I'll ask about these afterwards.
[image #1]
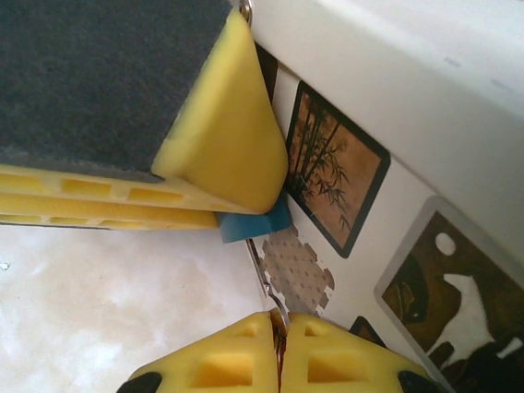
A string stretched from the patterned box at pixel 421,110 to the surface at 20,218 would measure 3.8 inches.
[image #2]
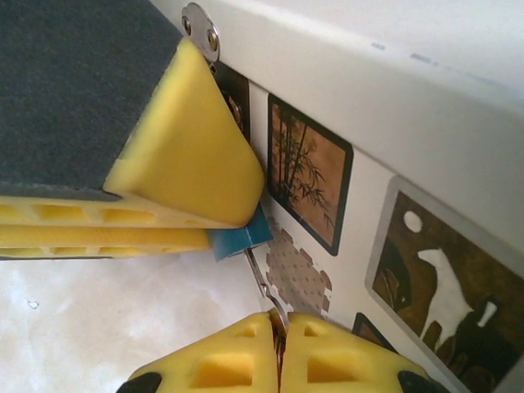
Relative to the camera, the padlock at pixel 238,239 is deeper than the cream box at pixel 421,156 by 1.7 inches.
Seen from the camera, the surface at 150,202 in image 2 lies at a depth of 2.5 inches.
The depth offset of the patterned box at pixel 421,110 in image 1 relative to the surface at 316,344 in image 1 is -0.9 inches.
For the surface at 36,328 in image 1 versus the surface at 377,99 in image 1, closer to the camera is the surface at 377,99 in image 1.
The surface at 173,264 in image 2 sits 7.5 inches from the camera.
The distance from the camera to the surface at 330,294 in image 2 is 3.4 inches.
